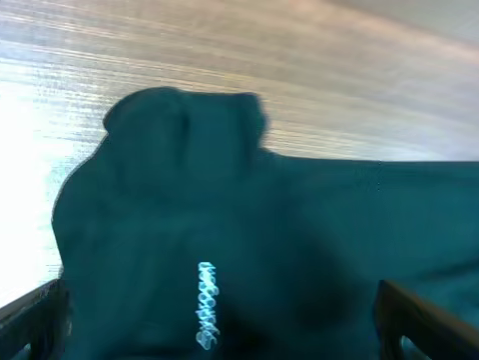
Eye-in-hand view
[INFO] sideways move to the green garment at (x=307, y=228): 74 mm to the right
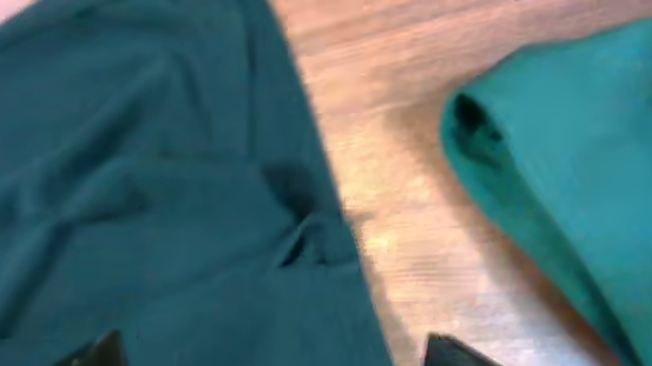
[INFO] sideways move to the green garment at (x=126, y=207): 99 mm to the left
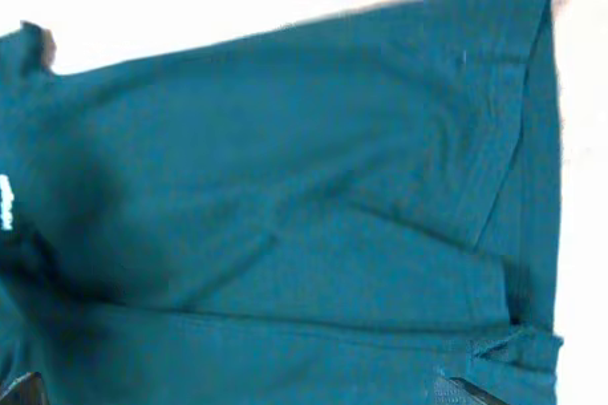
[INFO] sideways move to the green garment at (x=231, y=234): 15 mm to the left
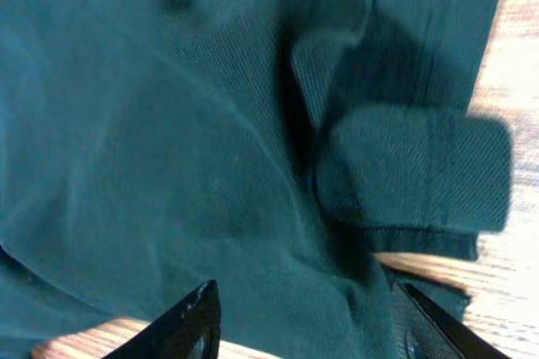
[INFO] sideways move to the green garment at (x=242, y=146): 31 mm to the left
